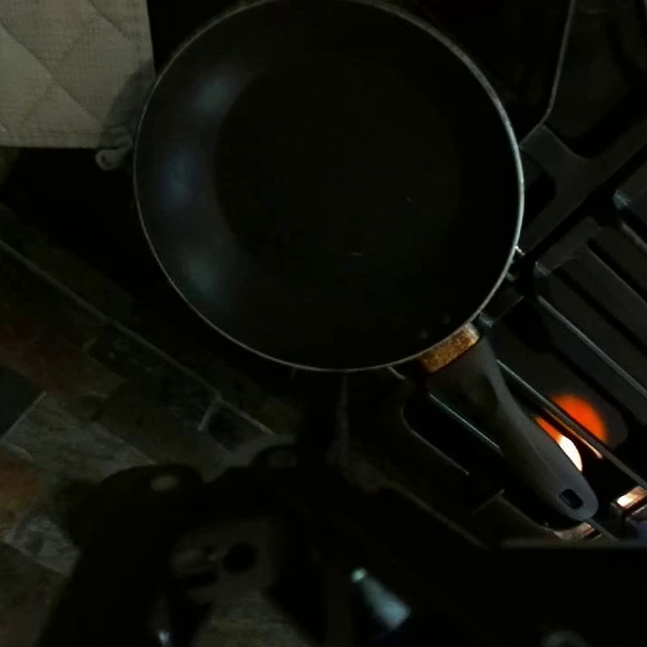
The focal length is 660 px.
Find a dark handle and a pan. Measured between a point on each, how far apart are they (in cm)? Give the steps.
Dark handle: at (468, 385), depth ≈ 44.1 cm
Pan: at (329, 169), depth ≈ 40.9 cm
Difference in the image plane ≈ 16.4 cm
Depth difference = 44.1 − 40.9 = 3.2 cm
Straight-line distance = √(difference in the image plane² + depth difference²) = √(16.4² + 3.2²) = 16.7 cm
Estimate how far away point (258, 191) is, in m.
0.419
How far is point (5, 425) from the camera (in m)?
0.397
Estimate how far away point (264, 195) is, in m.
0.420
